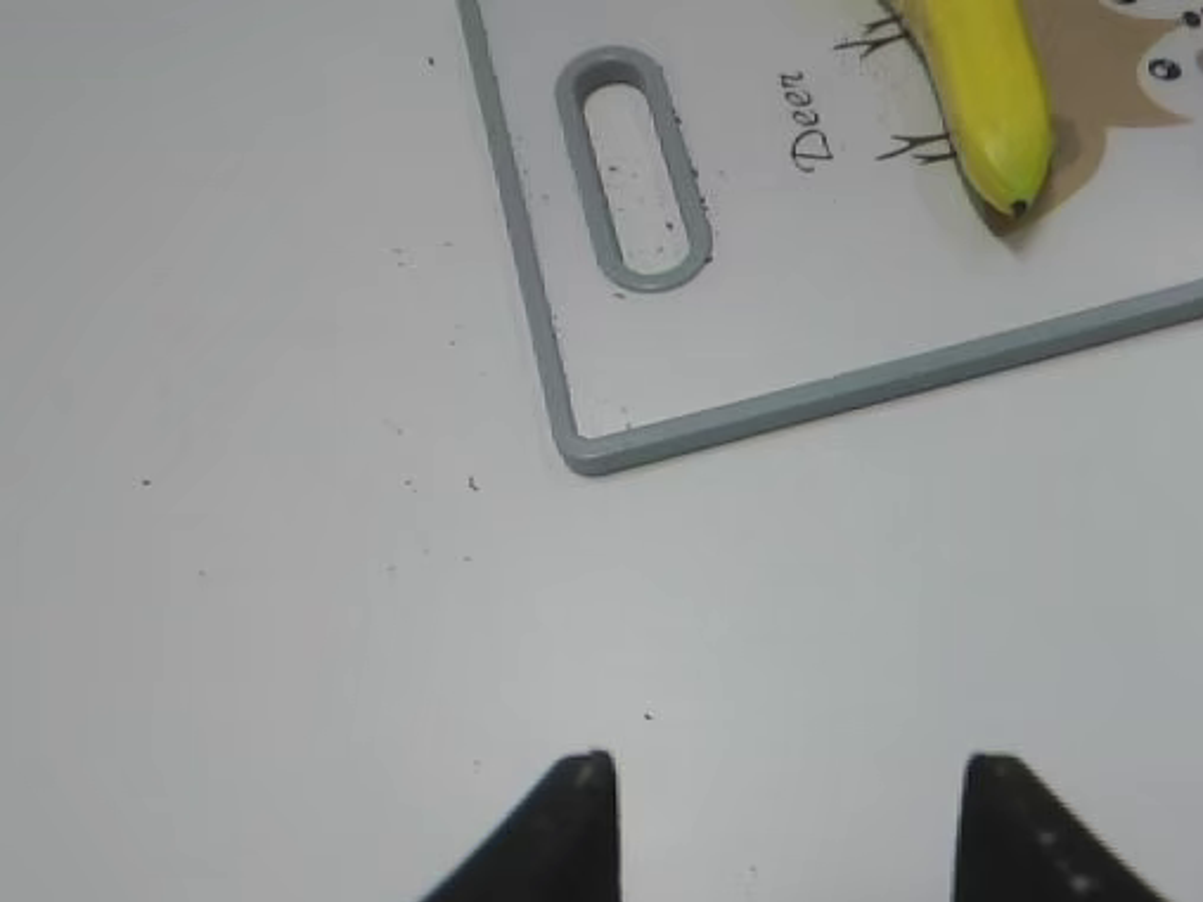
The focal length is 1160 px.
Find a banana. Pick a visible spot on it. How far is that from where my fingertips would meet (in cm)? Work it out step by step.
Where the fingertips would meet: pixel (787, 848), depth ≈ 12.0 cm
Banana: pixel (976, 41), depth ≈ 38.5 cm
Ahead = object depth − fingertip depth = 38.5 − 12.0 = 26.5 cm
Right of the fingertips ≈ 6.7 cm
Down from the fingertips ≈ -19.5 cm
Straight-line distance = √(ahead² + right² + down²) = √(26.5² + 6.7² + (-19.5)²) = 33.6 cm
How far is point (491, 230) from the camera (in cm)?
41.3
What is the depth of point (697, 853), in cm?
32.0
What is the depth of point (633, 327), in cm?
38.5
